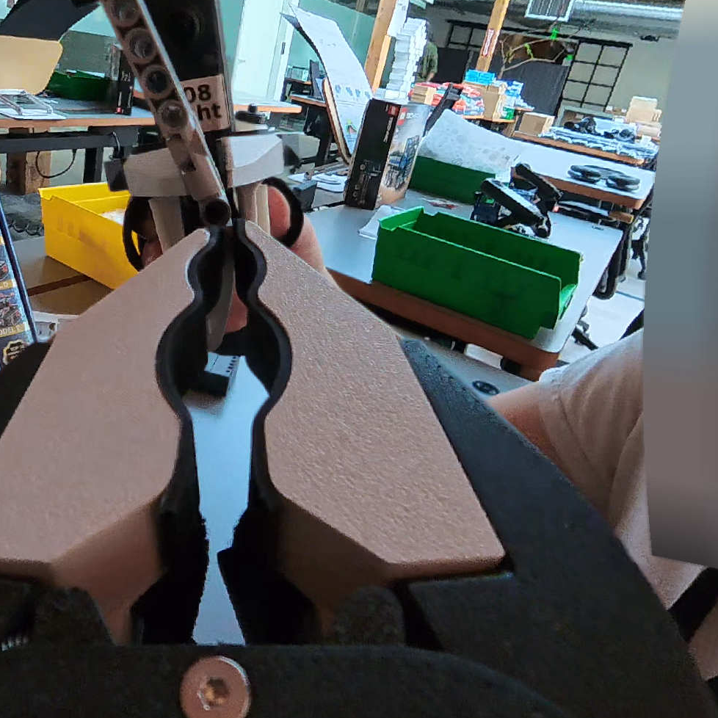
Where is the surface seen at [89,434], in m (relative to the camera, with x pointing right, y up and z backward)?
(-0.036, -0.010, -0.075)

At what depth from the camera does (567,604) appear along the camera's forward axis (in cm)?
7.0

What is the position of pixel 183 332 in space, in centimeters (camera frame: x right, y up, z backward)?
(-3.0, 0.5, -9.6)

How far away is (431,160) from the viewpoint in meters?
1.816

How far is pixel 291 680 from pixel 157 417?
0.038m

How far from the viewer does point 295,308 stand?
10.2 cm

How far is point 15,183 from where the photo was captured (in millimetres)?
3082

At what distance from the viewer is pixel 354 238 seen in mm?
1221

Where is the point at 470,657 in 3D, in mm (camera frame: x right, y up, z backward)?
(9, -27, -64)

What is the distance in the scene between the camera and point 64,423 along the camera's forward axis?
0.249 ft

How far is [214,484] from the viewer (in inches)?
19.78

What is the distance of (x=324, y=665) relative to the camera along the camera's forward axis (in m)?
0.056

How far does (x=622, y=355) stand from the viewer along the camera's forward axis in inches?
17.35
